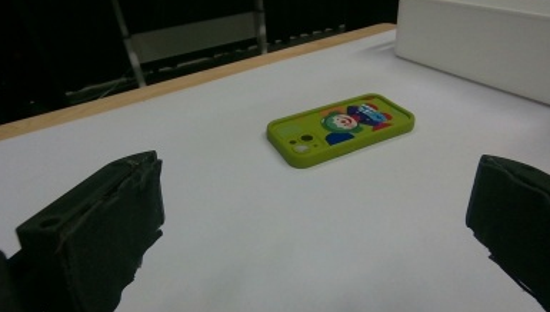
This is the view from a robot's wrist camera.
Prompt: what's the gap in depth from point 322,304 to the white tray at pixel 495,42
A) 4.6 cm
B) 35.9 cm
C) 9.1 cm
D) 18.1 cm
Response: D

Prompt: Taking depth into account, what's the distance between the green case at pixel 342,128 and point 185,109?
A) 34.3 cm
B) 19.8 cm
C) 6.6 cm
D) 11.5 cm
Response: B

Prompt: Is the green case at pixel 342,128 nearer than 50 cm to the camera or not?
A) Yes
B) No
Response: A

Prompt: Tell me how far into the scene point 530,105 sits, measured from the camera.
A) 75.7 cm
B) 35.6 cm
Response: B

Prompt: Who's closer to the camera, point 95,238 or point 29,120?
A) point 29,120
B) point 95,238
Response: B

